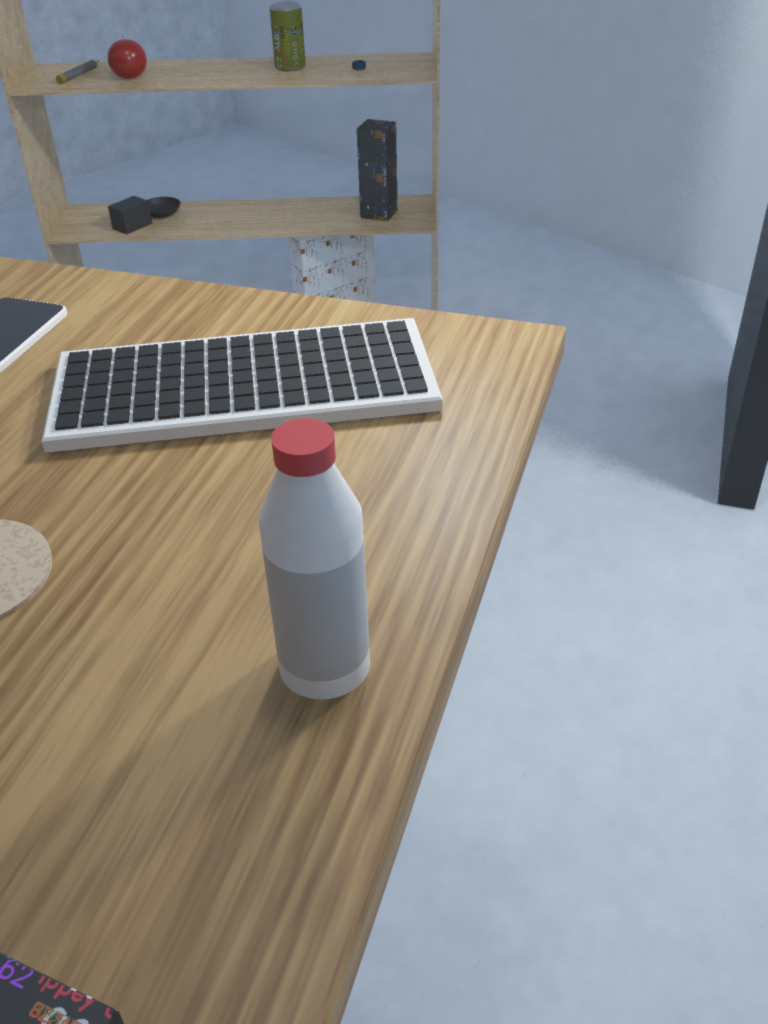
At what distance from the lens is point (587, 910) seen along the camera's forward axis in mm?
1310

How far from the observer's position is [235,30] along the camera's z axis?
3552mm

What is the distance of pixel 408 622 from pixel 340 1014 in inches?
8.78

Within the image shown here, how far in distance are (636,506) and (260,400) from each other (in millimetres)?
1341

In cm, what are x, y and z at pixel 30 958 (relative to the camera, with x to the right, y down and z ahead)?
(-15.7, 19.9, 44.0)

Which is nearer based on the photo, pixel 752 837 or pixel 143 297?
pixel 143 297

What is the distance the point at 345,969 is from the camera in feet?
1.424

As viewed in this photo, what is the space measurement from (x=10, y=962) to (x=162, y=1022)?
9.5 centimetres

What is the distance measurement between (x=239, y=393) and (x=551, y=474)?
53.47 inches

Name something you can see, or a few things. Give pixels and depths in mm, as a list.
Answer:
- bottle [314, 564]: 485 mm

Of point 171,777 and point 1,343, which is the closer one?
point 171,777

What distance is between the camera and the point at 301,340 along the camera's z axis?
2.711 feet

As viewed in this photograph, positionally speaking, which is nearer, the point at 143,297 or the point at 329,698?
the point at 329,698

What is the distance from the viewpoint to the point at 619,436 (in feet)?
7.021

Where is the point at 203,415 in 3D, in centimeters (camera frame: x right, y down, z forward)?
(-13.6, -7.3, 74.7)

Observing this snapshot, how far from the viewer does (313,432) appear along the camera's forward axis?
1.543 ft

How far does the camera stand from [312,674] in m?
0.537

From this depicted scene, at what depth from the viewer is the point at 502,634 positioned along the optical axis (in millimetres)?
1699
